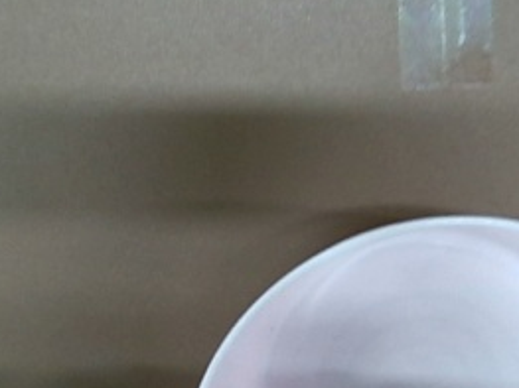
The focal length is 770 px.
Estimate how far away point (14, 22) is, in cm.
19.5
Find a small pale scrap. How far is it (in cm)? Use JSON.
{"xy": [443, 0], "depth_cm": 19.4}
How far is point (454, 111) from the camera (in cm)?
19.9
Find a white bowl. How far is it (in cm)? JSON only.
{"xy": [488, 339], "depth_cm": 20.7}
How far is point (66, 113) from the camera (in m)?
0.199
